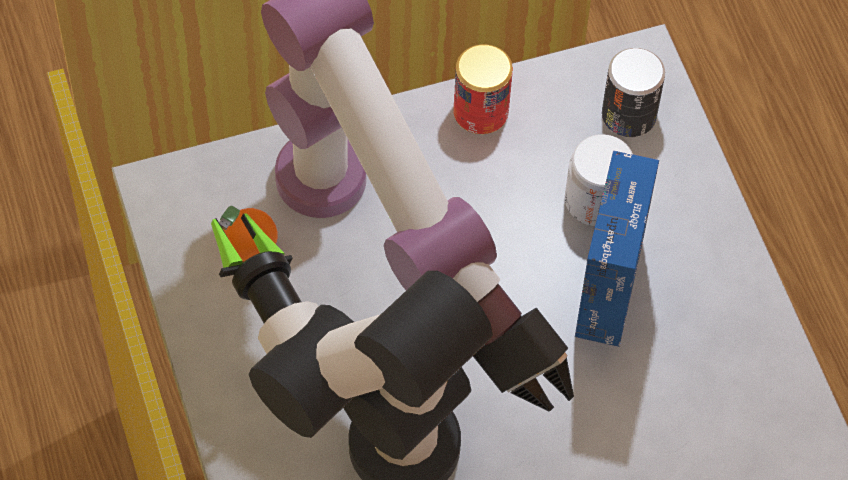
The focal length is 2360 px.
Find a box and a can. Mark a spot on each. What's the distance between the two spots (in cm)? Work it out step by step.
Box: at (616, 248), depth ≈ 281.9 cm
Can: at (482, 89), depth ≈ 304.0 cm
Gap in the image plane ≈ 25.6 cm
Depth gap = 304.0 - 281.9 = 22.1 cm
Total distance = √(gap in the image plane² + depth gap²) = √(25.6² + 22.1²) = 33.8 cm
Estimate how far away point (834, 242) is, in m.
3.882
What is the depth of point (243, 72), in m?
3.468
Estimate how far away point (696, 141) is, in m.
3.136
